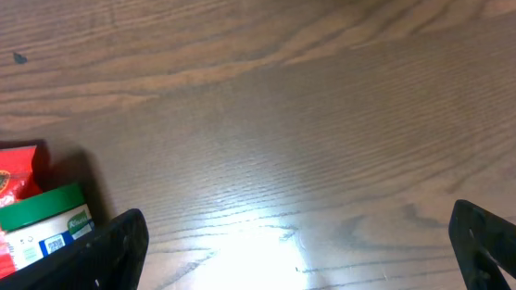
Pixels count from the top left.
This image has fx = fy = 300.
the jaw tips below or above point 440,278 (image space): above
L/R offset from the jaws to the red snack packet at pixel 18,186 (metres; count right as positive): -0.282
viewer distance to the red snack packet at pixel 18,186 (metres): 0.305
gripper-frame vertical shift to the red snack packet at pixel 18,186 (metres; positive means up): -0.116
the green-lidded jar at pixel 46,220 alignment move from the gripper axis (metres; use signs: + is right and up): [-0.227, -0.126]
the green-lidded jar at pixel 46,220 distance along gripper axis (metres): 0.139
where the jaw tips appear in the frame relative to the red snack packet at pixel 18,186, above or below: below
